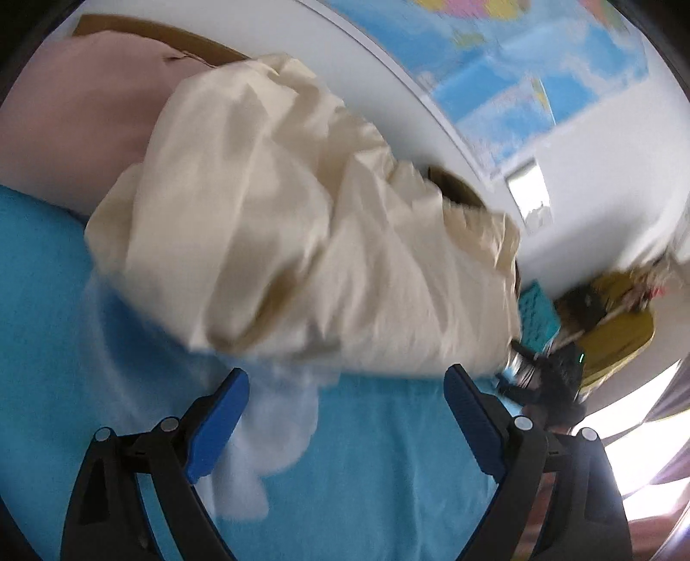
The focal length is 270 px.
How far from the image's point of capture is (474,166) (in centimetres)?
39.3

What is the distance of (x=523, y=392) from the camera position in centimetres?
25.5

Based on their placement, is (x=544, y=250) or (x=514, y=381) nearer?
(x=514, y=381)

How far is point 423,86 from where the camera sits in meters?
0.267

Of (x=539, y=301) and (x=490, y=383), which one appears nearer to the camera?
(x=490, y=383)

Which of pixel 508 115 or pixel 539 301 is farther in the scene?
pixel 539 301

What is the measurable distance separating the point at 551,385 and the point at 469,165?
372 mm

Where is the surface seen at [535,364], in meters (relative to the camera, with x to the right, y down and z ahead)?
(0.210, 0.080, 0.234)

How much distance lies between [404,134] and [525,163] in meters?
0.264

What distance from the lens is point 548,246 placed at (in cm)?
63.4

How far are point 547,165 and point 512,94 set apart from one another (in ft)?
0.671

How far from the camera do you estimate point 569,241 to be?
623 millimetres

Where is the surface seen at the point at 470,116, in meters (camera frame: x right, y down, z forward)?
(0.187, -0.271, 0.306)

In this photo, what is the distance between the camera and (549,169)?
391 mm

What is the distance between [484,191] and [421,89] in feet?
0.842

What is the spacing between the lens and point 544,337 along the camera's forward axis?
2.398 ft

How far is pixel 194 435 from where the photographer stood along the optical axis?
0.061 m
